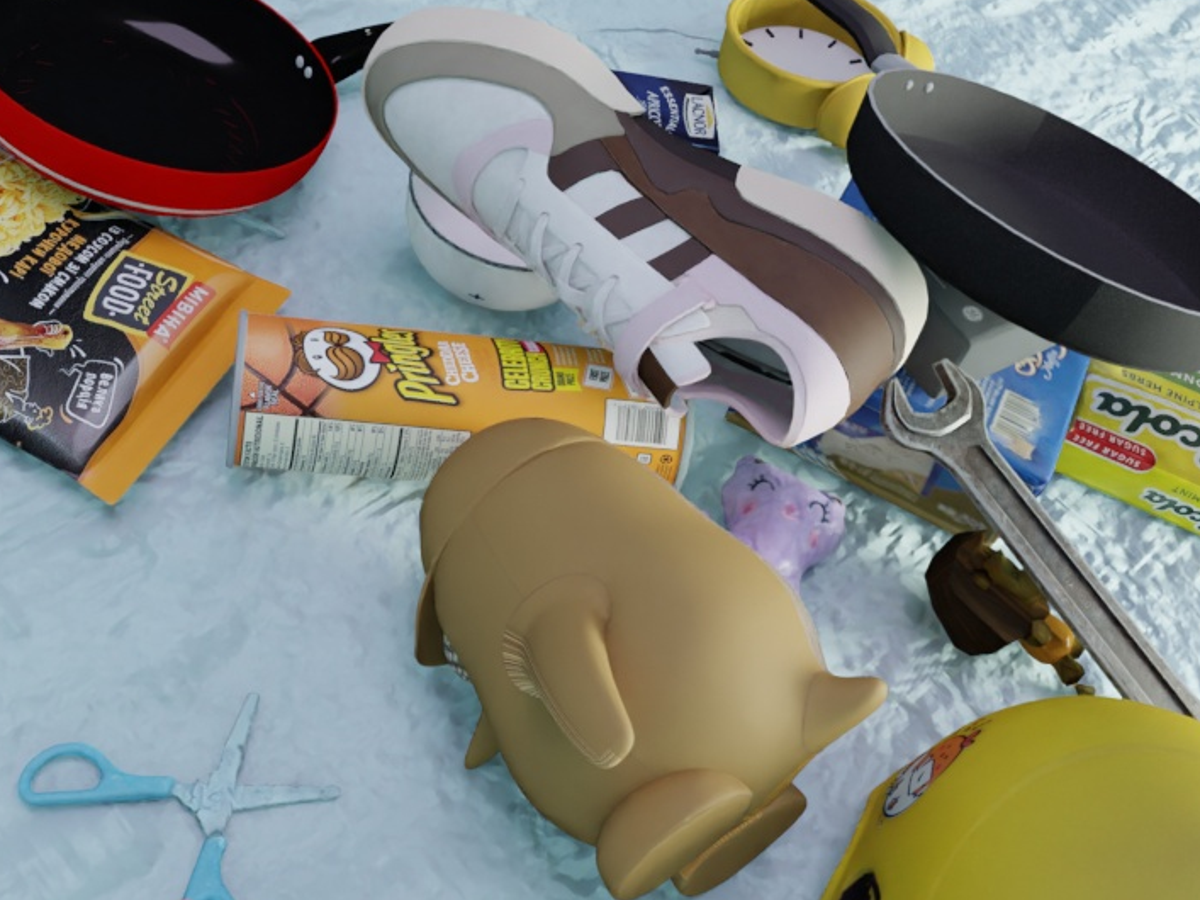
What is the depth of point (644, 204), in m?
0.665
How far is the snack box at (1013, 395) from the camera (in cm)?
84.8
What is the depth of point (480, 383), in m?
0.714
